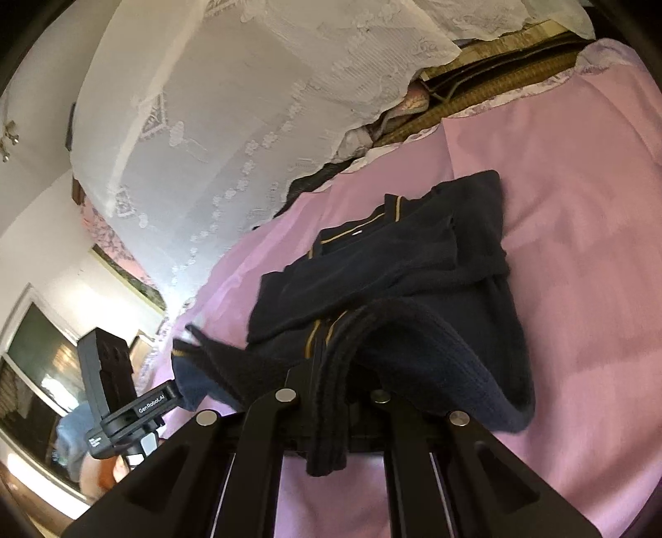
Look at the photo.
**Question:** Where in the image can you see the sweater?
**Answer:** 414,257

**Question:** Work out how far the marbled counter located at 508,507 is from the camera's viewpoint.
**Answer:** I can't tell, because I don't see any marbled counter.

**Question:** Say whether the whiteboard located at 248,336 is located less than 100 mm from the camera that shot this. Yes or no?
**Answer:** I don't see any whiteboard in this image.

